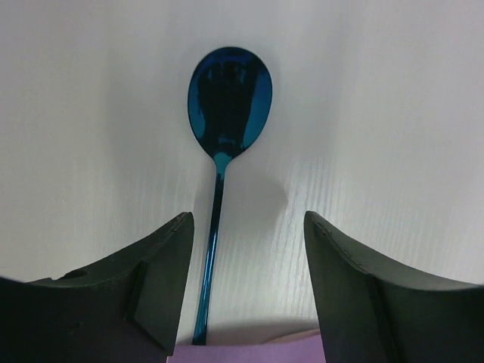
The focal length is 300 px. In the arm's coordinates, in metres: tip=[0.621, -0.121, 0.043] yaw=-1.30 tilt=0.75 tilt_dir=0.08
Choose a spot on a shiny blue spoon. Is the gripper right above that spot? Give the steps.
Shiny blue spoon: at (229, 98)
Going straight down, the gripper lands at: (244, 214)
Gap right in the image ~ -0.008 m
Gap up in the image ~ 0.060 m
Image right, in the arm's axes = (cos(yaw), sin(yaw)) = (cos(-1.30), sin(-1.30)) = (0.267, -0.964)
Image up, in the arm's axes = (-sin(yaw), cos(yaw)) = (0.964, 0.267)
Move = gap right * image right + gap up * image up = -0.008 * (0.267, -0.964) + 0.060 * (0.964, 0.267) = (0.056, 0.024) m
New position = tip + move = (0.621, -0.121) + (0.056, 0.024) = (0.677, -0.097) m
Length of the move = sqrt(0.056**2 + 0.024**2) = 0.061 m
Lined up (within 0.02 m)? 0.061 >= 0.02, so no
